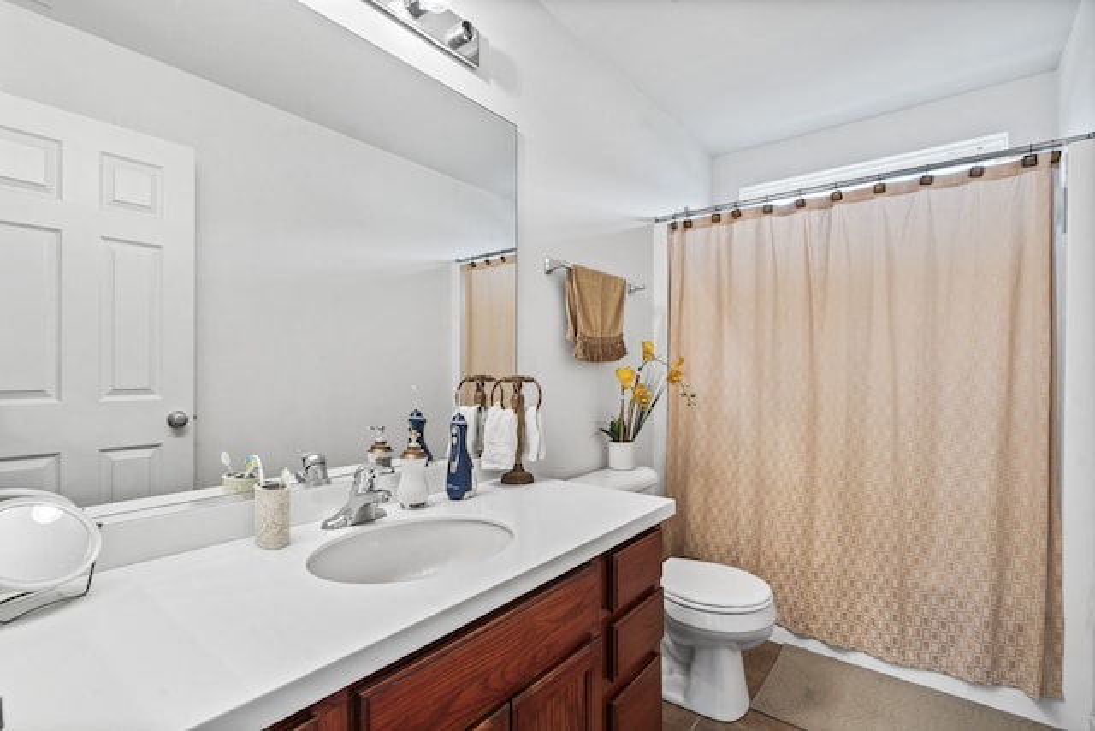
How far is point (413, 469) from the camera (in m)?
1.336
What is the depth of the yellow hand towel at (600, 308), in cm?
206.6
